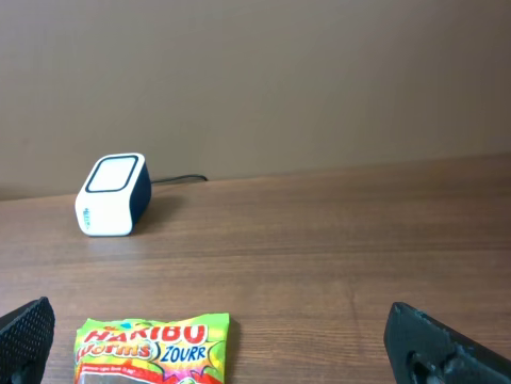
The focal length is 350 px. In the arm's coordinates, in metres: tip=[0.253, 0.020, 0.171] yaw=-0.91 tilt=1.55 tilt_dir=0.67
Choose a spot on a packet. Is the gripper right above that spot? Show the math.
Packet: at (133, 350)
Going straight down, the gripper lands: below the image
Offset right in the image ≈ -0.093 m
Offset up in the image ≈ 0.123 m
Image right, in the arm's axes = (cos(yaw), sin(yaw)) = (cos(-0.91), sin(-0.91)) = (0.614, -0.790)
Image up, in the arm's axes = (-sin(yaw), cos(yaw)) = (0.790, 0.614)
Move = offset right × image right + offset up × image up = -0.093 × (0.614, -0.790) + 0.123 × (0.790, 0.614) = (0.040, 0.149) m
Goal = tip + move = (0.253, 0.020) + (0.040, 0.149) = (0.293, 0.169) m
Distance to move = √(0.040² + 0.149²) = 0.154 m
Lined up (within 0.02 m)? 0.154 ≥ 0.02, so no
